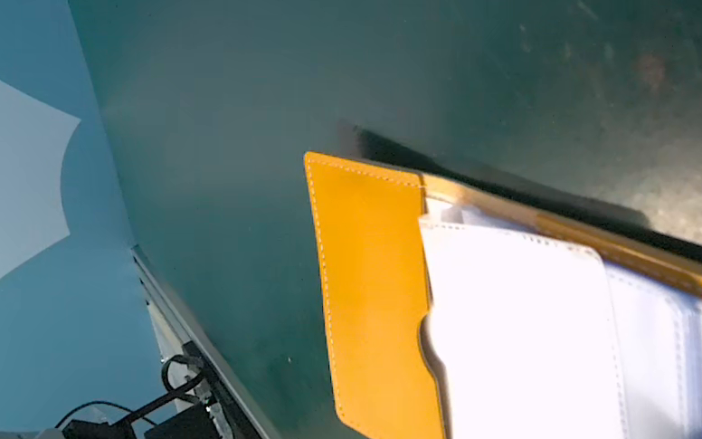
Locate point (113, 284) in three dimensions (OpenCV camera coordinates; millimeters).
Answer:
(-290, 70, 801)

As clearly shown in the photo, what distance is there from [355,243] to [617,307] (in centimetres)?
10.3

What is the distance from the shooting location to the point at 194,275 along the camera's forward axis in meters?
0.529

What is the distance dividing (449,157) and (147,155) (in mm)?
426

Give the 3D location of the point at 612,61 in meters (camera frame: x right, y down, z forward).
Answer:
(0.051, -0.029, 0.113)

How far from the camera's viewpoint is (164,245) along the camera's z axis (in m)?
0.596

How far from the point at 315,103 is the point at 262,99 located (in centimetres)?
5.0

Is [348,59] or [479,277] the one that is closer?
[479,277]

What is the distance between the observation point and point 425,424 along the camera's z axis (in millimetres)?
209

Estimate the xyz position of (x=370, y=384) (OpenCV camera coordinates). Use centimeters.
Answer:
(0.8, 5.4, 22.9)

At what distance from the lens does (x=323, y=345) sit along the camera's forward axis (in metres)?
0.309

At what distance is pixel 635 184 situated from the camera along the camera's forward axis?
11.8cm

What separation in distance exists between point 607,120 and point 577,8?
0.022 metres

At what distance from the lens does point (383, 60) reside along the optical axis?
18.0 centimetres

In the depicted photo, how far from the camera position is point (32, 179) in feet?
2.352

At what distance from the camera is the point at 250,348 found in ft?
1.438

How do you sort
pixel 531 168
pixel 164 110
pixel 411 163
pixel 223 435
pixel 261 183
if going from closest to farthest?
pixel 531 168, pixel 411 163, pixel 261 183, pixel 164 110, pixel 223 435

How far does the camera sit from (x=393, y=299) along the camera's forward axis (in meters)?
0.203

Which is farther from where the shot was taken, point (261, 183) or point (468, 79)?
point (261, 183)

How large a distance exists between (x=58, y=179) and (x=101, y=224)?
0.072 m

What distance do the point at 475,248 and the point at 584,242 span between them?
0.032m

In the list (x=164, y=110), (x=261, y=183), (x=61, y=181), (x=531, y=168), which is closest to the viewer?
(x=531, y=168)

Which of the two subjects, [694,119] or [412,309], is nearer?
[694,119]
